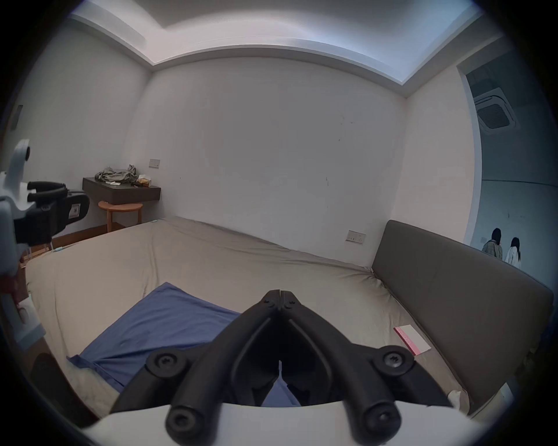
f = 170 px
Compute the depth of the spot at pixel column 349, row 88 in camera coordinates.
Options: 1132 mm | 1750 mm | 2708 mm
1132 mm
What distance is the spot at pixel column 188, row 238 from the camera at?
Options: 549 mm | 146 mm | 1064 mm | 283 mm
1064 mm
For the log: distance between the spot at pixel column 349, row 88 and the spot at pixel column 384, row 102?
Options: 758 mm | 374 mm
374 mm
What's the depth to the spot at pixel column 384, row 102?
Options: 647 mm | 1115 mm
1115 mm
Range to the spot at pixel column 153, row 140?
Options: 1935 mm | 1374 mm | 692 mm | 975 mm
1374 mm
